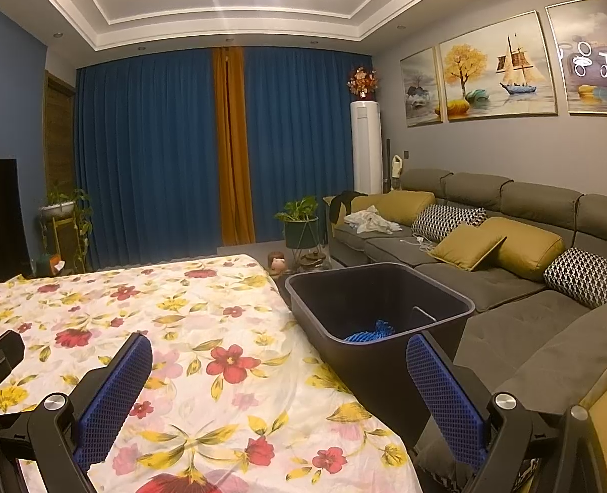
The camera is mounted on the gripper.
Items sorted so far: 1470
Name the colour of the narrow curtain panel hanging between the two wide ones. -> Orange-brown
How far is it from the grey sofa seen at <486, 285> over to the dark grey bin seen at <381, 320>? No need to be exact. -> It comes to 1.2 m.
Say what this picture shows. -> A gripper is held over a flower-patterned cloth beside an open bin in a living room with a long sofa, curtains, plants and wall pictures.
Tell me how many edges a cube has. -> 12 edges
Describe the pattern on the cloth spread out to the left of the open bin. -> It has red and pink flowers with yellow and green leaves on a pale background.
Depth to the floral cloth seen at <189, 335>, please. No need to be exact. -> Somewhere near 0.4 m.
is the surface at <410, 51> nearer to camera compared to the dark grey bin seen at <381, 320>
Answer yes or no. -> No.
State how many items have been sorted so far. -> 1470 items
